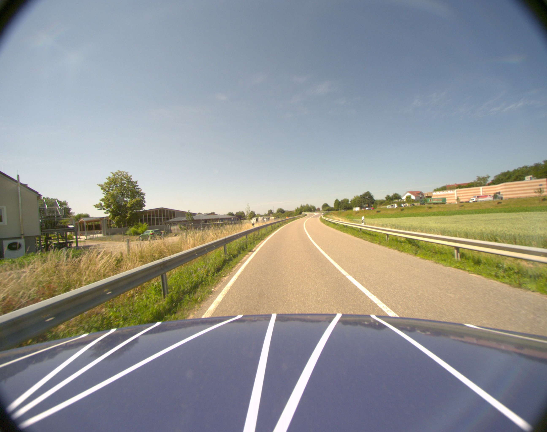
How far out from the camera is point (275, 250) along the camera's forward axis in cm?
933

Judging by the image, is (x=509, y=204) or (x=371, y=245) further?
(x=509, y=204)

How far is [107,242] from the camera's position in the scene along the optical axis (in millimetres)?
32042

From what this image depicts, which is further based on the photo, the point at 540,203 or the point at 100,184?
the point at 540,203

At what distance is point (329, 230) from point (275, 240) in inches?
342

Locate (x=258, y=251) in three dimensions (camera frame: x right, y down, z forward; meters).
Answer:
(-0.79, 1.58, 9.18)

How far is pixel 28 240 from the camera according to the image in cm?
1804

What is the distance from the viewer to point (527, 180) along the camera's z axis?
72.1m

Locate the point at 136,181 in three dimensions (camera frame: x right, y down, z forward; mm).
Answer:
(-32239, -8440, 44679)

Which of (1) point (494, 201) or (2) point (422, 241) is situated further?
(1) point (494, 201)

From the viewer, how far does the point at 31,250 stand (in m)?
18.1

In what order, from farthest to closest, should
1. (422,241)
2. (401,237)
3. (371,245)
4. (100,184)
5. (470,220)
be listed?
(100,184), (470,220), (371,245), (401,237), (422,241)

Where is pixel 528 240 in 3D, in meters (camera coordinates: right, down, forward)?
(13.72, 1.23, 10.38)

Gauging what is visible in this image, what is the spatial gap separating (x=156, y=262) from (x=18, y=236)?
19.7 meters

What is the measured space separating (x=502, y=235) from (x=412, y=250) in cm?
896

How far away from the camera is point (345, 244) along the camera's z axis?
1043cm

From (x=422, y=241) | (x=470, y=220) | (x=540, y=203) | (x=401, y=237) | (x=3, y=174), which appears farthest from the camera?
(x=540, y=203)

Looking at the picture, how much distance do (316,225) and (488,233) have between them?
1614 cm

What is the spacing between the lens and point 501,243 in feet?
37.5

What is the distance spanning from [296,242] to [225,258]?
16.8 feet

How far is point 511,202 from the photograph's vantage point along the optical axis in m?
70.1

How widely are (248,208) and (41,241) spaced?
24974 millimetres

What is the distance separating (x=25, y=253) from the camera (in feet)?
56.3
